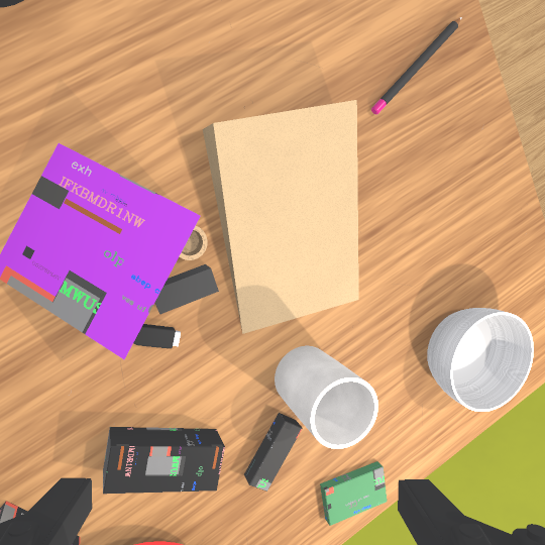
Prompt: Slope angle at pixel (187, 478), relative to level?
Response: ~0 degrees.

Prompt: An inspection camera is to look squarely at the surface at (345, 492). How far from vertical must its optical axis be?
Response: ~0 degrees.

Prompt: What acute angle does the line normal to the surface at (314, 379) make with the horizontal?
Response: ~0 degrees.

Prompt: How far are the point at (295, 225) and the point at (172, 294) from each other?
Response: ~14 centimetres.

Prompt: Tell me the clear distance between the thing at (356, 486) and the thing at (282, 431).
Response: ~7 centimetres.

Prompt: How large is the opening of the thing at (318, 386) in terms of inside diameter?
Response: ~6 centimetres.

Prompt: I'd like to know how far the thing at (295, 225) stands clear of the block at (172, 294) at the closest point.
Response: ~2 centimetres.

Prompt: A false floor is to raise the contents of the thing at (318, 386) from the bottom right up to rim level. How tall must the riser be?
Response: ~9 centimetres.

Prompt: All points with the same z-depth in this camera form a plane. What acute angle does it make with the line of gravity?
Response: ~66 degrees.

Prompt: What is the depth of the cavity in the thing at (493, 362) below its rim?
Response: ~5 centimetres.

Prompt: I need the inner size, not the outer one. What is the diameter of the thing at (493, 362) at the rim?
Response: ~11 centimetres.

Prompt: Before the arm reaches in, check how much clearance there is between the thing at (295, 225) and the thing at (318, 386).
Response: ~3 centimetres.

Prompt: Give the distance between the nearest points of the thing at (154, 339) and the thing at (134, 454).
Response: ~9 centimetres.

